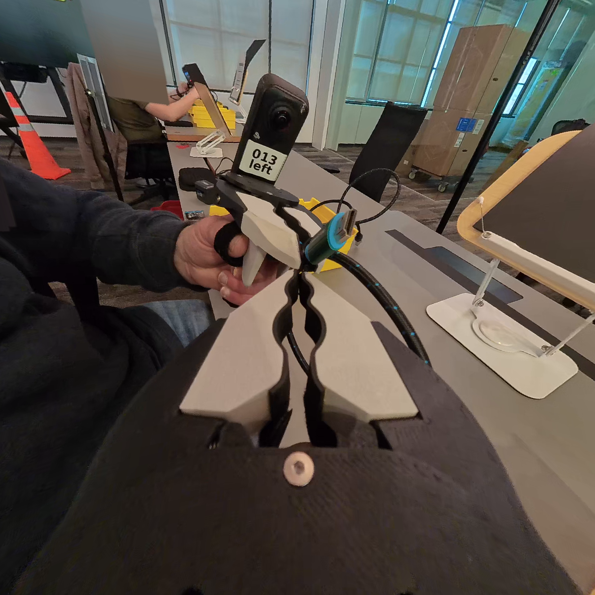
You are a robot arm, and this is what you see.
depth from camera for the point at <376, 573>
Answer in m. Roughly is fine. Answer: Maybe 0.04 m.
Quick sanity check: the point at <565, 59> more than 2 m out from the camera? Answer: yes
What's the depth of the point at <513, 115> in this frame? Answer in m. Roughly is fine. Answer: Around 4.37 m.
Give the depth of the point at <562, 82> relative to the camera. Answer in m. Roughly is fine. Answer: Approximately 3.83 m.
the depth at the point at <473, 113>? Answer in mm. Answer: It's 2959 mm away.
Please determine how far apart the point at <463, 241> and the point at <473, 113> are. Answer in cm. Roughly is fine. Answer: About 180 cm, straight-line.
